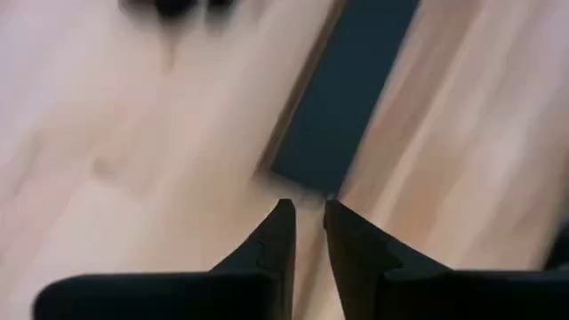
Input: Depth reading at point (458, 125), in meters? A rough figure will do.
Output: Approximately 0.25m
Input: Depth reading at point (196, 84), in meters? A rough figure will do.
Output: Approximately 0.20m
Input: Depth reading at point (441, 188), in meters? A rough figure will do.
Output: Approximately 0.25m
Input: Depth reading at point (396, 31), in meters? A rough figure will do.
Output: Approximately 0.22m
